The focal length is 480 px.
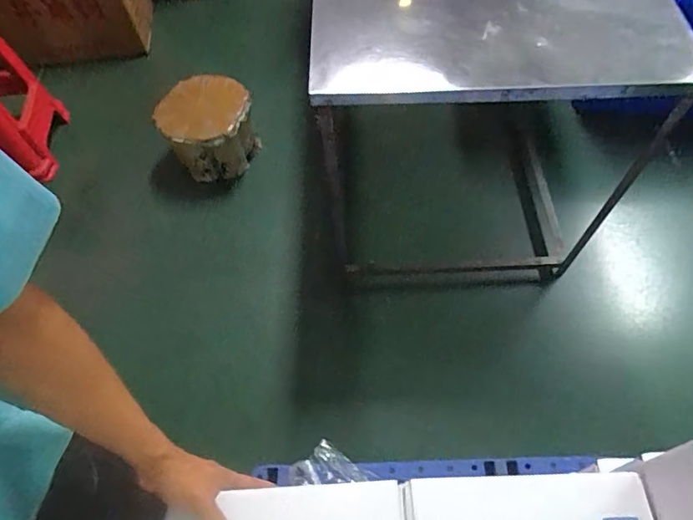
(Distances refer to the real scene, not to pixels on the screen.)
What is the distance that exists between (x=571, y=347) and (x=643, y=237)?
407mm

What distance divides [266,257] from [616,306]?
1065 millimetres

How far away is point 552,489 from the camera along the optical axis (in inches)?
19.76

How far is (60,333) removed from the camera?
417 mm

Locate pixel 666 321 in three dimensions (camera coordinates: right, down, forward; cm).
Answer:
(87.6, 16.8, 132.5)

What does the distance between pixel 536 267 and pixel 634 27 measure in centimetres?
67.9

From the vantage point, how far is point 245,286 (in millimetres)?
1602

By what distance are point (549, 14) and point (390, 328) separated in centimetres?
88.5

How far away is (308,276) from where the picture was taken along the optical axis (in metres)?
1.576

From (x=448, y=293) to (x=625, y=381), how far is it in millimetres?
523

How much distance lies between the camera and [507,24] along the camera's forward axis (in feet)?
3.197

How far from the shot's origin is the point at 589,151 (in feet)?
5.081

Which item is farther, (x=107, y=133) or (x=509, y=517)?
(x=107, y=133)

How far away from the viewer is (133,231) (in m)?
1.679

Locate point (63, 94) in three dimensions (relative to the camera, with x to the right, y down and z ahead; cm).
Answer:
(-104.5, -61.3, 179.1)

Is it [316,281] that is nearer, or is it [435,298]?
[435,298]

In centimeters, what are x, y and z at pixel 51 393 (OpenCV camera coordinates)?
(-25.5, 11.5, 41.8)

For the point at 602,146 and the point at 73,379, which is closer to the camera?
the point at 73,379

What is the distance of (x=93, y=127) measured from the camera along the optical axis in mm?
1803

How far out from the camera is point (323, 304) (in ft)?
5.056

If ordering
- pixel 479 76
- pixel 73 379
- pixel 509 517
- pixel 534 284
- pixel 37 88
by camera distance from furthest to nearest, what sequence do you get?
1. pixel 37 88
2. pixel 534 284
3. pixel 479 76
4. pixel 509 517
5. pixel 73 379

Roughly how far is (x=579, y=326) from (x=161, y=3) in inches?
75.51

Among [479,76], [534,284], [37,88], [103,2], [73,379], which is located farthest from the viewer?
[103,2]
